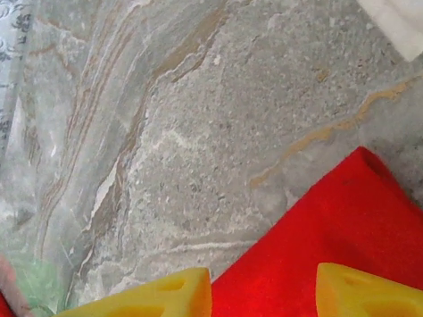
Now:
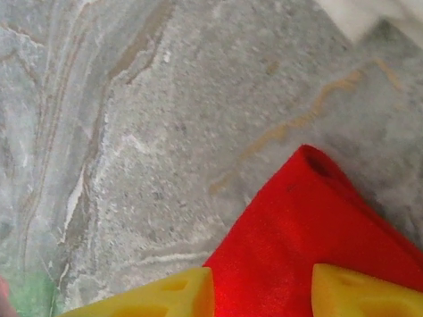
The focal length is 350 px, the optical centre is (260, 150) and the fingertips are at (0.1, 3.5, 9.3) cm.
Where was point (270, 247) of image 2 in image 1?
[313, 241]
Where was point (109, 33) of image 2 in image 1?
[158, 34]
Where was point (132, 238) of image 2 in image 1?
[164, 227]
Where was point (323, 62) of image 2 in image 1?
[371, 73]
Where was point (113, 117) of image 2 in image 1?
[155, 113]
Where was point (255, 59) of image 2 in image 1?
[306, 67]
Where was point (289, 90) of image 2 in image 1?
[337, 97]
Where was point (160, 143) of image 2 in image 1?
[203, 139]
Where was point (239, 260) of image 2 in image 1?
[276, 253]
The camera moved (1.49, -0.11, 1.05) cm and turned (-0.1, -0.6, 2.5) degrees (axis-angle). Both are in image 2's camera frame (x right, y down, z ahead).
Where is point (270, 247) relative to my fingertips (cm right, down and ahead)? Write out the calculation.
Match in image 1: (313, 241)
Lens distortion: small
Corrected for the turn = (313, 241) rotated by (0.1, 0.6, -2.5) degrees = (321, 238)
Shift in x = 321 − 270 = 51 px
Pixels from centre = 321 − 260 = 61 px
Depth = (focal length × move right − pixels from centre × move ahead) / shift = (350 × 1.49 − 61 × 1.05) / 51 = (521.5 − 64.05) / 51 = 457.45 / 51 = 9.0 cm
Right of the camera = (x − centre x) × depth / focal length = (270 − 260) × 9.0 / 350 = 0.3 cm
Down from the camera = (y − centre y) × depth / focal length = (247 − 150) × 9.0 / 350 = 2.5 cm
From the fingertips = (right, down, depth) − fingertips = (0.3, 2.5, 9.0) − (0.1, 3.5, 9.3) = (0.2, -1.0, -0.3) cm
Between the fingers? maybe
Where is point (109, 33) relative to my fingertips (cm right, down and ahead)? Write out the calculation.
Match in image 1: (158, 34)
Lens distortion: small
Corrected for the turn = (158, 34) rotated by (0.1, 0.6, -2.5) degrees = (157, 38)
Shift in x = 157 − 109 = 48 px
Pixels from centre = 157 − 260 = -103 px
Depth = (focal length × move right − pixels from centre × move ahead) / shift = (350 × 1.49 − (-103) × 1.05) / 48 = (521.5 − (-108.15)) / 48 = 629.65 / 48 = 13.1 cm
Right of the camera = (x − centre x) × depth / focal length = (109 − 260) × 13.1 / 350 = -5.7 cm
Down from the camera = (y − centre y) × depth / focal length = (33 − 150) × 13.1 / 350 = -4.4 cm
From the fingertips = (right, down, depth) − fingertips = (-5.7, -4.4, 13.1) − (0.1, 3.5, 9.3) = (-5.8, -7.9, 3.8) cm
Between the fingers? no
